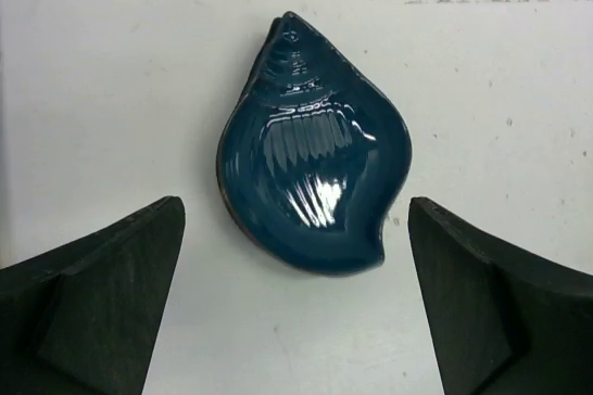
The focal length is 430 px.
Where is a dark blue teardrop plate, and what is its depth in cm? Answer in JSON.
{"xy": [314, 153], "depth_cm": 35.3}
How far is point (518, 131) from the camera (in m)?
0.471
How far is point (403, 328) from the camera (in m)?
0.388
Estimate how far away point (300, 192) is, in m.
0.346
